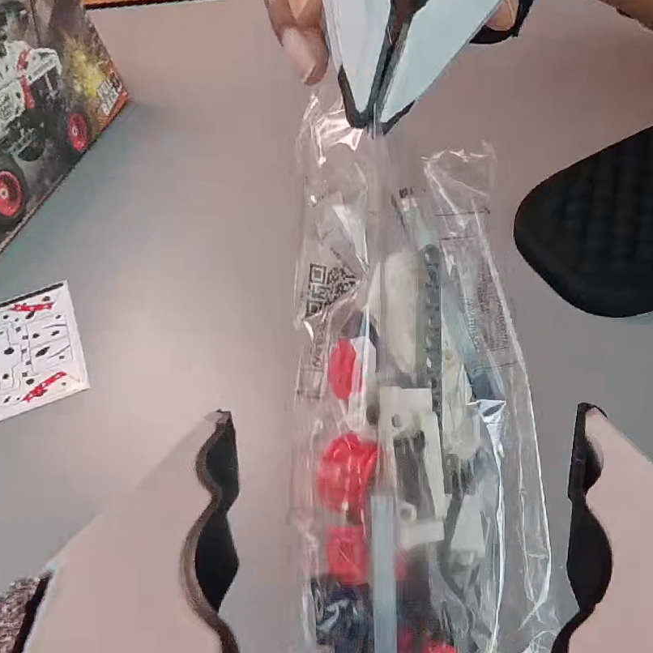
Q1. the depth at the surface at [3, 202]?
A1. It's 552 mm away.

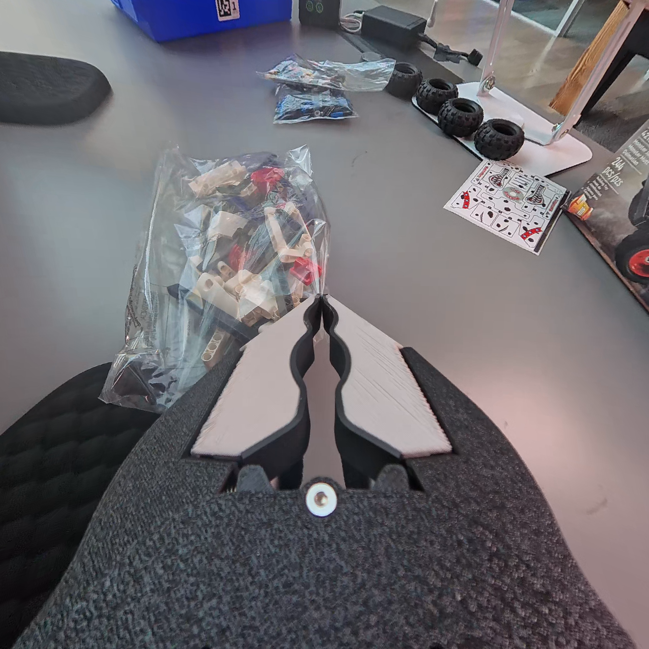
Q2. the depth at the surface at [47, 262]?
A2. It's 227 mm away.

